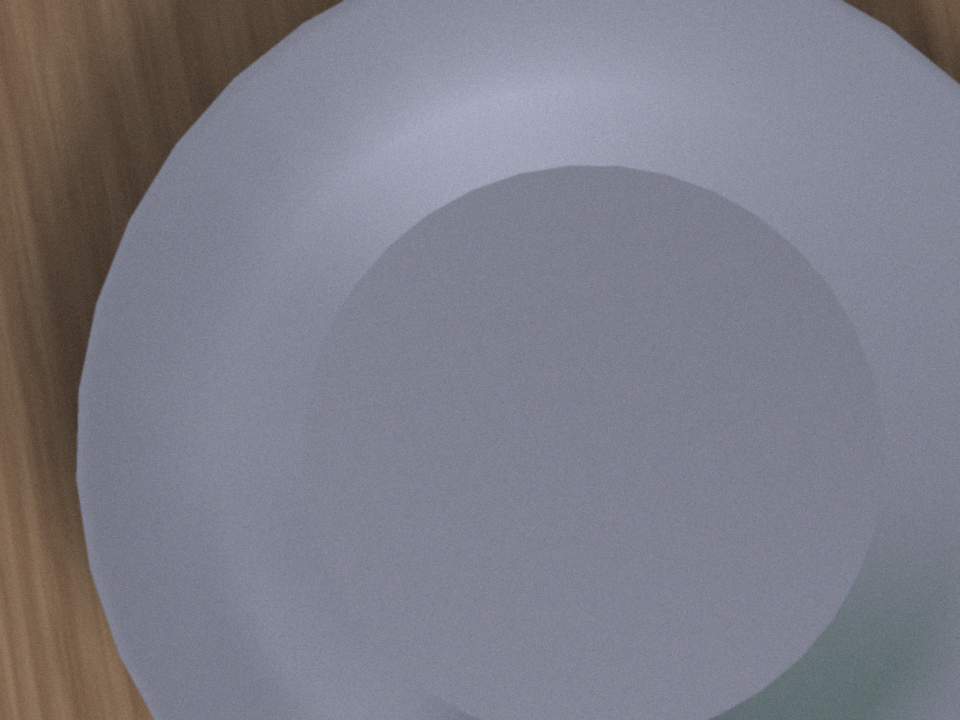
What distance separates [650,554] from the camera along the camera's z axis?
2.562 feet

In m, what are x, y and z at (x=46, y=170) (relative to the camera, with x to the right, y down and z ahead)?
(-0.102, -0.045, 0.800)

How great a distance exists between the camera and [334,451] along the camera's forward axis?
0.785m

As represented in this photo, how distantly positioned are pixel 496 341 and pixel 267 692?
0.097 m

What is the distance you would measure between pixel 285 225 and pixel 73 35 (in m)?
0.071

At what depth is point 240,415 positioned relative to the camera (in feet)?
2.563

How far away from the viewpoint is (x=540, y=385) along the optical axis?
78.7 cm

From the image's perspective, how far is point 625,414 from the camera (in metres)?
0.786

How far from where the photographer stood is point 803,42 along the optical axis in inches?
30.93

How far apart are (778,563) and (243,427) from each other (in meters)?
0.127

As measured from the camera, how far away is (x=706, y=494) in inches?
30.84

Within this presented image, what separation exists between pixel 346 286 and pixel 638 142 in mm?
76

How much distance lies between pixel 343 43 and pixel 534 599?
0.135 metres

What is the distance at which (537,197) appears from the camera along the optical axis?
2.607ft

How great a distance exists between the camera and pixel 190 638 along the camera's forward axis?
2.508ft

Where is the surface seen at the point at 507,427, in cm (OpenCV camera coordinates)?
(0.6, 1.6, 78.6)

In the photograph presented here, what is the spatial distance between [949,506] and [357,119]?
16.3 centimetres

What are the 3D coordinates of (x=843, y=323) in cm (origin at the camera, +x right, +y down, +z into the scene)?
(8.5, -0.8, 79.0)
